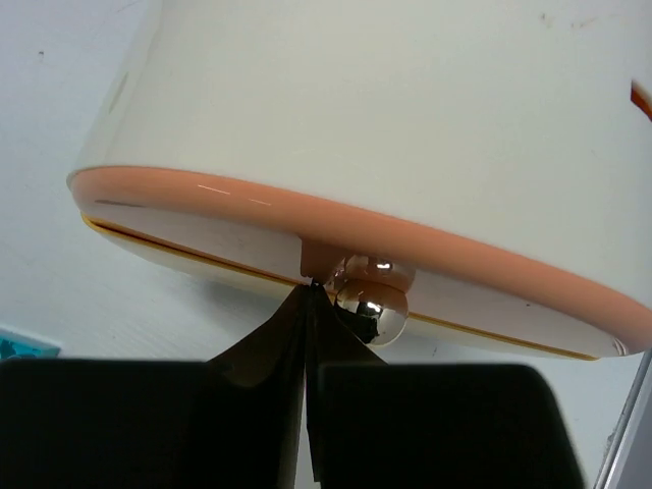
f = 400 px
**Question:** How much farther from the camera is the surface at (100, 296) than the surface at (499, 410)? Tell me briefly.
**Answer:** By about 10.9 inches.

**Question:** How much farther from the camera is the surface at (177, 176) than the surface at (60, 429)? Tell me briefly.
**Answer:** By about 2.6 inches.

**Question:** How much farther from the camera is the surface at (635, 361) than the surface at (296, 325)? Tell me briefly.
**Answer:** By about 9.8 inches.

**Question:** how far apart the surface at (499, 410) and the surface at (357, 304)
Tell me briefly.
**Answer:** roughly 3.6 inches

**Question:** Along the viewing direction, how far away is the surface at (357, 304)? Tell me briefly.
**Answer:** Roughly 4.8 inches from the viewpoint.

